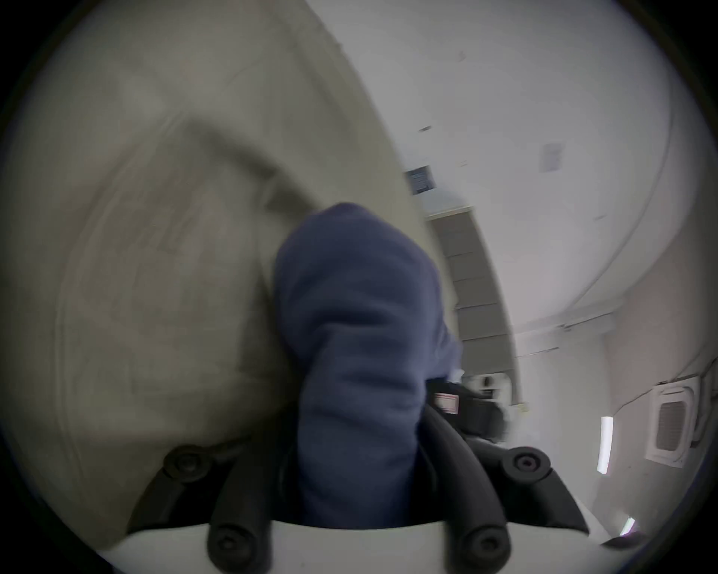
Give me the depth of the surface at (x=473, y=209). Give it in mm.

roughly 1254 mm

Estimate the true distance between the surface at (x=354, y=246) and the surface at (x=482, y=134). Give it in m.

roughly 1.234 m

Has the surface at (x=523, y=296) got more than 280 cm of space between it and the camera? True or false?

false

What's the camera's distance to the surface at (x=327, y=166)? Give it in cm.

roughly 17.4 cm

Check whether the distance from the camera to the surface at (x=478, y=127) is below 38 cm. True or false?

false

